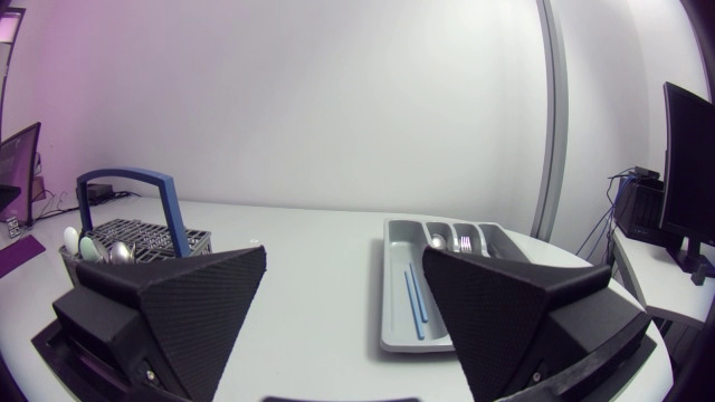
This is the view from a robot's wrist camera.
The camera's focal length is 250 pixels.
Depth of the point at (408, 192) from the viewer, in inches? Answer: about 32.0 in
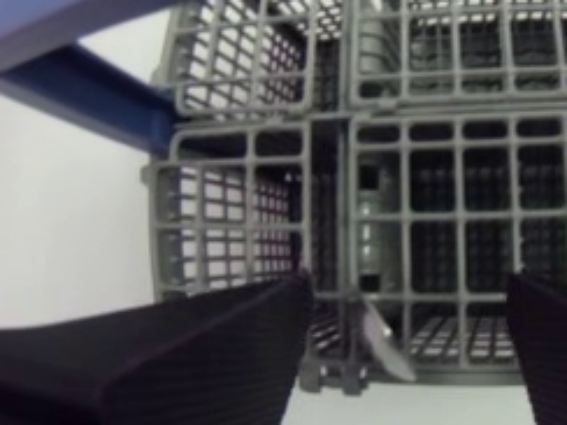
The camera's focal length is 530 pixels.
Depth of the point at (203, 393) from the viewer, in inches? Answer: about 2.7 in
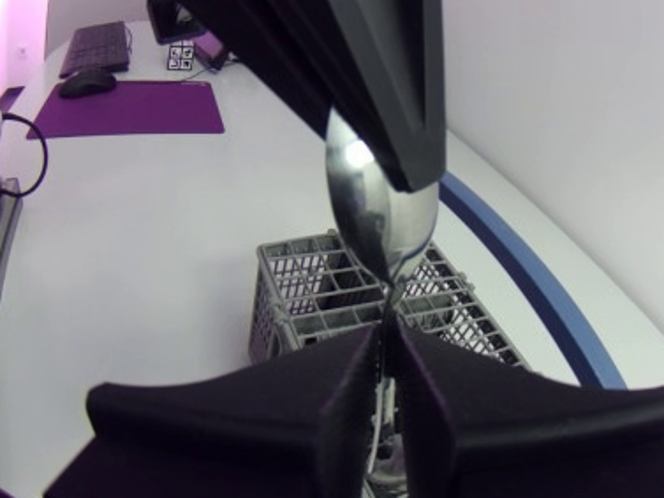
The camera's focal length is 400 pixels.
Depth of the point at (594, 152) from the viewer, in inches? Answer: about 24.3 in
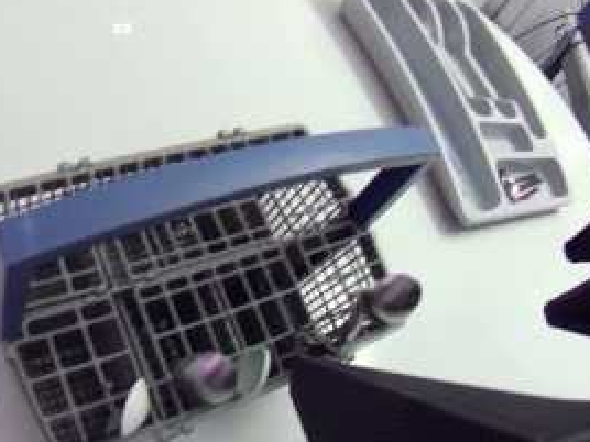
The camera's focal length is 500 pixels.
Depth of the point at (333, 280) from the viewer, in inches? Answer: about 11.7 in
